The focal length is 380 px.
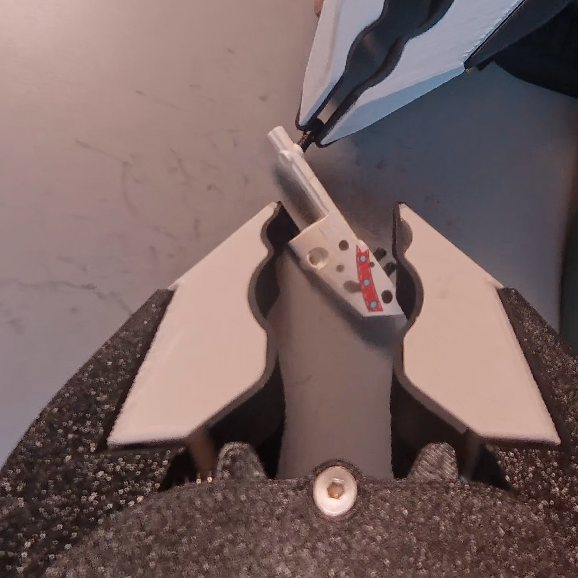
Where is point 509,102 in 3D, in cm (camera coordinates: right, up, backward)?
(15.4, 13.1, -23.2)

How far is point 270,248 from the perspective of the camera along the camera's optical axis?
11.1cm

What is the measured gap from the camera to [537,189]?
23.3cm

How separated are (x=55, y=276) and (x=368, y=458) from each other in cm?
13.6

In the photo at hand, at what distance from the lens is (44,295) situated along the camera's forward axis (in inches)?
5.20

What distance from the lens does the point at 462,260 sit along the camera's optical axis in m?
0.10

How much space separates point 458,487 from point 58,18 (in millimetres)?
183

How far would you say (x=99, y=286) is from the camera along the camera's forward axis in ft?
0.45

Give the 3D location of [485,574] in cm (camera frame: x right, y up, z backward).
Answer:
(2.3, -3.3, -4.5)

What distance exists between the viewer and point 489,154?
0.715 feet

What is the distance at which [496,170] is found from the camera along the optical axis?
219 millimetres

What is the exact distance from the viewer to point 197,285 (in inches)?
3.96

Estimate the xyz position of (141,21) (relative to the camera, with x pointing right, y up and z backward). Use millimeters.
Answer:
(-56, 105, -149)

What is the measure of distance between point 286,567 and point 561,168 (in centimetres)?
30.9

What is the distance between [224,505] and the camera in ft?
0.18
